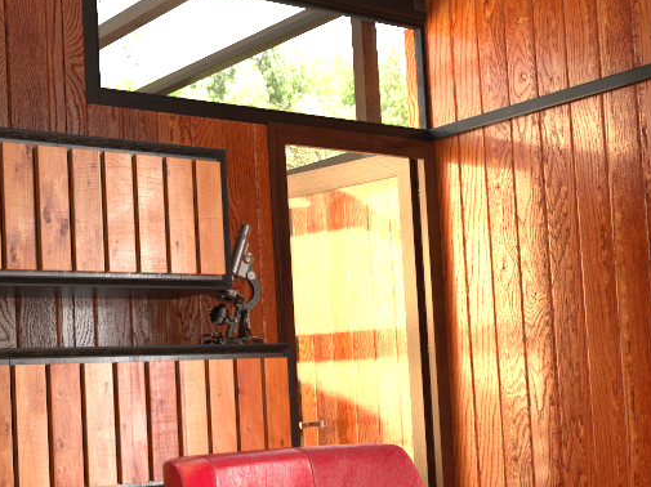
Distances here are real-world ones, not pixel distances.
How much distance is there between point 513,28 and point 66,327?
1811 mm

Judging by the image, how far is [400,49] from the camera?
4151mm

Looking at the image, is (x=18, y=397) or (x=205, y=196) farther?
(x=205, y=196)

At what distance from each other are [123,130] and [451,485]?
1696 mm

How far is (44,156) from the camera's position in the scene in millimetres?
2792

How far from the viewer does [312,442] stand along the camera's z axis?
438cm

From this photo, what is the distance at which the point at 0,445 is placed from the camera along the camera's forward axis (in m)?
2.61

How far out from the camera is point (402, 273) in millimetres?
4161

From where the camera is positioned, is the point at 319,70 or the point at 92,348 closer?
the point at 92,348

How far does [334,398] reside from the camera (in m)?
4.32

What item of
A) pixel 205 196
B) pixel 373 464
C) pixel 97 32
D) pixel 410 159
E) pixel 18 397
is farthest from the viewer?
pixel 410 159

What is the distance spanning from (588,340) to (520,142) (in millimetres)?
700

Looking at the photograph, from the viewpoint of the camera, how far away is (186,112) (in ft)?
11.5

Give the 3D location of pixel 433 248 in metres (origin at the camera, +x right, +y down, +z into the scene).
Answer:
(0.38, 0.02, 4.09)

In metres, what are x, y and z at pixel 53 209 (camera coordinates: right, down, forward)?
(-0.67, -0.09, 2.79)

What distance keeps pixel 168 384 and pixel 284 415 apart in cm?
39

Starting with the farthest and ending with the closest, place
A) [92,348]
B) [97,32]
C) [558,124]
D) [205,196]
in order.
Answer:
[558,124], [97,32], [205,196], [92,348]

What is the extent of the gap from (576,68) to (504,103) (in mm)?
296

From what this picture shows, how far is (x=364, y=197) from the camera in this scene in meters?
4.30

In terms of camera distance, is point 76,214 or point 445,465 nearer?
point 76,214

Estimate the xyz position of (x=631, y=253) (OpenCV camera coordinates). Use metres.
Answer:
(0.91, 0.03, 3.52)

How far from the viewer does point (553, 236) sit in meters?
3.74

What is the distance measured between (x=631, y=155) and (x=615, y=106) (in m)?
0.16
